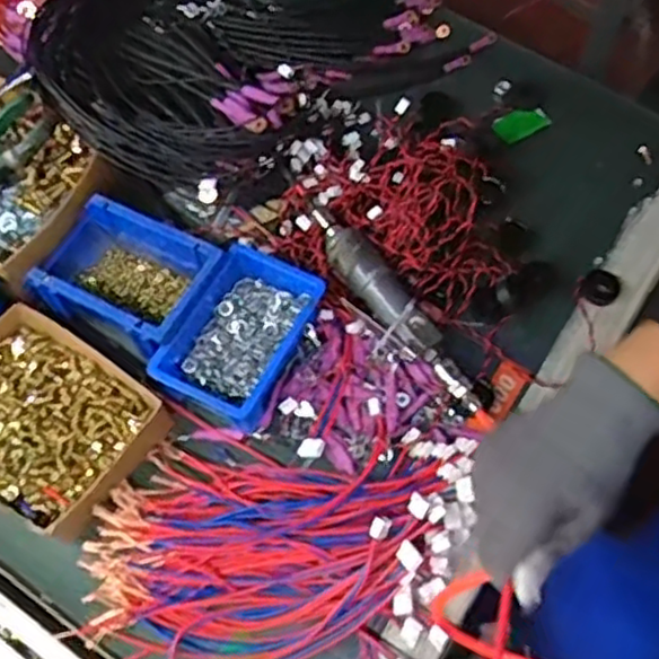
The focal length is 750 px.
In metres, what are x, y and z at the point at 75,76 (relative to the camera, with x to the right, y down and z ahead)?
(-0.248, -0.249, 0.760)

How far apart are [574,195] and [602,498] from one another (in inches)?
18.48

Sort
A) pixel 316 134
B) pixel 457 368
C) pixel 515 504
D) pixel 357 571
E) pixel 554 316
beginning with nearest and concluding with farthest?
1. pixel 515 504
2. pixel 357 571
3. pixel 457 368
4. pixel 554 316
5. pixel 316 134

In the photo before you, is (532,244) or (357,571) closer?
(357,571)

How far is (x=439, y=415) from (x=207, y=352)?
0.215 m

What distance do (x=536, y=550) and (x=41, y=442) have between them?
1.388ft

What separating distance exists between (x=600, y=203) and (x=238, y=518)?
49.1 cm

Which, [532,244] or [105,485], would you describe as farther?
[532,244]

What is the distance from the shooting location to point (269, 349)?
68.8 centimetres

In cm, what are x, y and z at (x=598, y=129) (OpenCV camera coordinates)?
(30.0, -22.4, 81.3)

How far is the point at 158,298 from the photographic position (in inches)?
28.57

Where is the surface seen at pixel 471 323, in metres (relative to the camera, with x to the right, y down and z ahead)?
(0.136, -0.006, 0.715)

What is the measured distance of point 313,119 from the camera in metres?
0.823

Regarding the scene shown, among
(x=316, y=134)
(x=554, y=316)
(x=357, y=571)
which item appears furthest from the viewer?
(x=316, y=134)

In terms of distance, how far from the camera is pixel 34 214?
2.441 ft

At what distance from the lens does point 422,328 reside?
671 mm

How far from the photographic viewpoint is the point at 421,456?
0.649 metres

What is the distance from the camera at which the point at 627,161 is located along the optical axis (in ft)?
2.634

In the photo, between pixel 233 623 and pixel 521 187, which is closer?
pixel 233 623

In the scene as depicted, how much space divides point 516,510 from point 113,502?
1.168 ft

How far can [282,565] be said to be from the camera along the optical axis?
61.0 centimetres

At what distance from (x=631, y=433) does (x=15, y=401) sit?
504 millimetres

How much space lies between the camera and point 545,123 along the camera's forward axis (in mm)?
824
